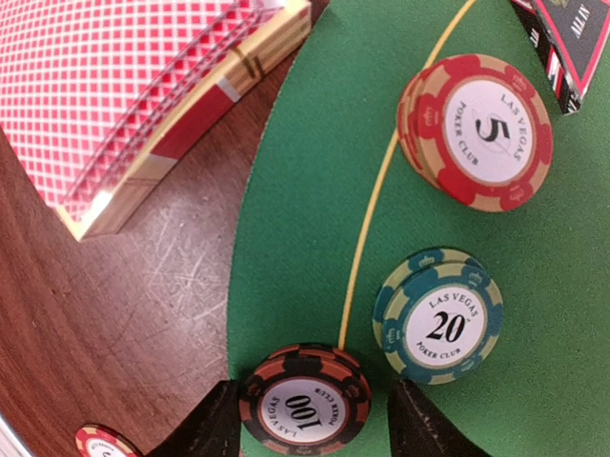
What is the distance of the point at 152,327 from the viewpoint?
0.322ft

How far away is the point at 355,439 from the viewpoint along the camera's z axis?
0.10m

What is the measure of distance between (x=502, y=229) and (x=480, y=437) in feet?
0.28

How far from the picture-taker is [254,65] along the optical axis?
0.08 metres

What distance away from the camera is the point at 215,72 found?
70 millimetres

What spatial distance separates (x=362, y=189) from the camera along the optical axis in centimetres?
9.0

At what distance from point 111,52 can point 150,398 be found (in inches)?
4.55

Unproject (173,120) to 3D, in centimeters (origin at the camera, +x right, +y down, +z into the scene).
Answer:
(-3.3, -2.6, 7.2)

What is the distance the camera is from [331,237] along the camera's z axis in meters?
0.09

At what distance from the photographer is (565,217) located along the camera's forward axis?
0.09m

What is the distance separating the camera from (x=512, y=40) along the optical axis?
8.3 cm

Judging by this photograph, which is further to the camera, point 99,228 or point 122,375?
point 122,375

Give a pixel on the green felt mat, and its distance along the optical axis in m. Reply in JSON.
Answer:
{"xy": [315, 189], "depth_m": 0.090}

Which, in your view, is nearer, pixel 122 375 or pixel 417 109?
pixel 417 109

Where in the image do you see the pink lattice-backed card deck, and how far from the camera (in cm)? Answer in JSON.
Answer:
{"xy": [123, 95], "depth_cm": 5.6}

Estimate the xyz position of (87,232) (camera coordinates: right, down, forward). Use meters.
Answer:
(-0.062, 0.002, 0.076)

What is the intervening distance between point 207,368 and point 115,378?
0.139 feet

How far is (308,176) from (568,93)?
93 mm
